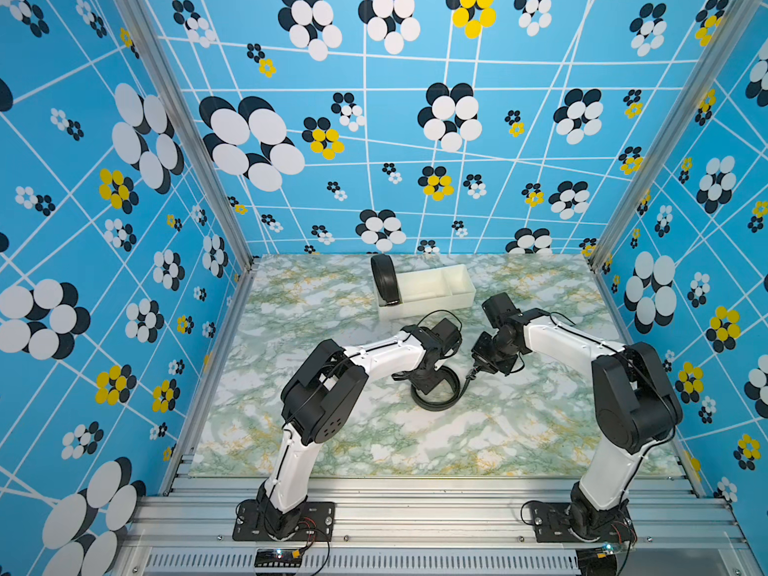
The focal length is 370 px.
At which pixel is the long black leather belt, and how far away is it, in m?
(387, 288), 0.975 m
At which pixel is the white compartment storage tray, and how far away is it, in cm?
(439, 290), 113.5 cm
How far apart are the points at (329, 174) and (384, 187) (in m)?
0.160
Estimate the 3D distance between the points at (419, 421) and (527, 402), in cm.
27.9
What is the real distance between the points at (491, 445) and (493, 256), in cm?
63.3
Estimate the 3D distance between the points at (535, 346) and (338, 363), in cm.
36.4
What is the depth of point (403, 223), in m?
1.169
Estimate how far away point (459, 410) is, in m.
0.909
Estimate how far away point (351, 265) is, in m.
1.221
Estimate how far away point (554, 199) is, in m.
1.082
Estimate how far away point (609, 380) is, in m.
0.493
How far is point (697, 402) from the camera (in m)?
0.852
